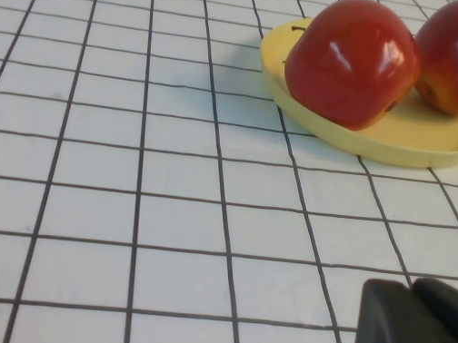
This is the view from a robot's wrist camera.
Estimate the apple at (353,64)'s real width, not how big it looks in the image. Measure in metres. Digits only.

0.074

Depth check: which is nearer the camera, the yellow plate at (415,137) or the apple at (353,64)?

apple

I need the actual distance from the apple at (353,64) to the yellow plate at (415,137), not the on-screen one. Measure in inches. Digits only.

3.6

